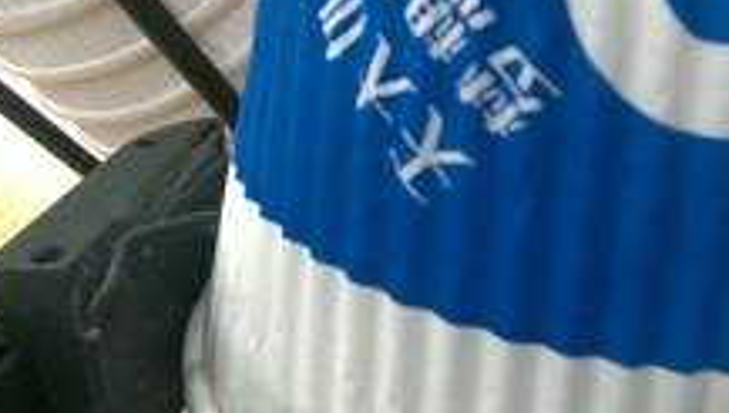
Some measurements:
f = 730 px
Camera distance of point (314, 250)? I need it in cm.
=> 5.8 cm.
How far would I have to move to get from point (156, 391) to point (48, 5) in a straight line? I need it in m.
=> 0.095 m.
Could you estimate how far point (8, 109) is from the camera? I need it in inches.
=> 7.6 in.
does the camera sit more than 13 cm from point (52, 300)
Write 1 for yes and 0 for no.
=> 0
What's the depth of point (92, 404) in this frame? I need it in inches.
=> 3.0 in.
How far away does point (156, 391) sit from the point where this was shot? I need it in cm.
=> 8.3 cm.
